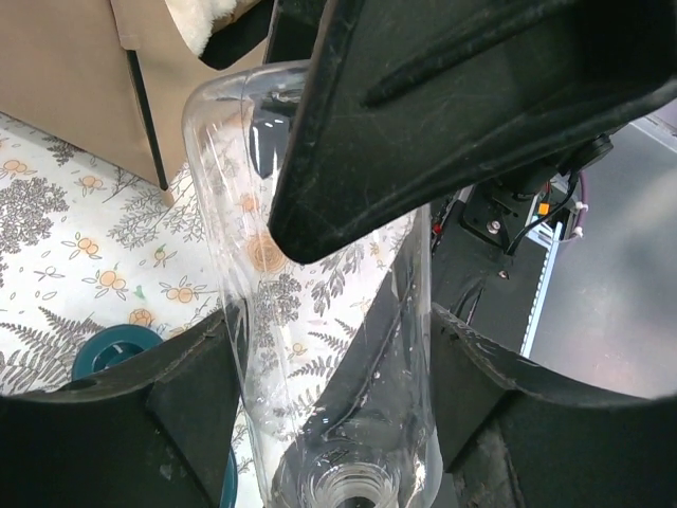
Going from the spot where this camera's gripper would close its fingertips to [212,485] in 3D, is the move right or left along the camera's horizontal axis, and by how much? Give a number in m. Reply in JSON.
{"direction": "left", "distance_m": 0.031}

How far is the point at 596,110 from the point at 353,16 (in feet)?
0.150

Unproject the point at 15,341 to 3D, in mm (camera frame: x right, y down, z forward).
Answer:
(-233, 60, 292)

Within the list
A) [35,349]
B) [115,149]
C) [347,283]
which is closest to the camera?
[347,283]

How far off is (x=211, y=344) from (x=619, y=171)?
0.645 meters

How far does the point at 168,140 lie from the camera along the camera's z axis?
340mm

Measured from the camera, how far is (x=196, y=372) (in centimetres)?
9.3

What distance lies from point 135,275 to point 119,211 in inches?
2.47

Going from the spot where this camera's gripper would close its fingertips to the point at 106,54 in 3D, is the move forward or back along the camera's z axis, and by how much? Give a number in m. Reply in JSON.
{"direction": "forward", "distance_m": 0.114}

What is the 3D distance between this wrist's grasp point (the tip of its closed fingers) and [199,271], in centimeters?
23.3

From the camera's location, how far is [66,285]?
0.317m

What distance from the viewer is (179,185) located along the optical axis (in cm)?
37.8

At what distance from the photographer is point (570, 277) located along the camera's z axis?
46.1cm

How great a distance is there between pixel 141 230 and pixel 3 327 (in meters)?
0.118

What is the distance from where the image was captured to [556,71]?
0.242 feet

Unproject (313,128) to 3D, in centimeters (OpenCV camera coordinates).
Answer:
(-0.5, -2.3, 7.3)

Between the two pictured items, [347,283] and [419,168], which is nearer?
[419,168]

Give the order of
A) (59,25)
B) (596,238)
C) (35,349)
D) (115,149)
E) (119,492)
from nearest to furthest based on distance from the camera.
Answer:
(119,492)
(59,25)
(35,349)
(115,149)
(596,238)

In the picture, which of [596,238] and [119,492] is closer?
[119,492]

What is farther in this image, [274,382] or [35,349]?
[35,349]

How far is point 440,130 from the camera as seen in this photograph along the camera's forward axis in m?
0.076

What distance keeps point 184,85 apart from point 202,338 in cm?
28.8

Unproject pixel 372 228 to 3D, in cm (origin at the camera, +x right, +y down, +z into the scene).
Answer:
(0.7, -0.6, 8.3)

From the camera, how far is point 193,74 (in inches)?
13.03

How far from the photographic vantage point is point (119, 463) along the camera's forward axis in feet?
0.205

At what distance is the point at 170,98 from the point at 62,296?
0.174 metres

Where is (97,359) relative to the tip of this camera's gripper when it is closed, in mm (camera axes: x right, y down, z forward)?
(-157, 47, 119)
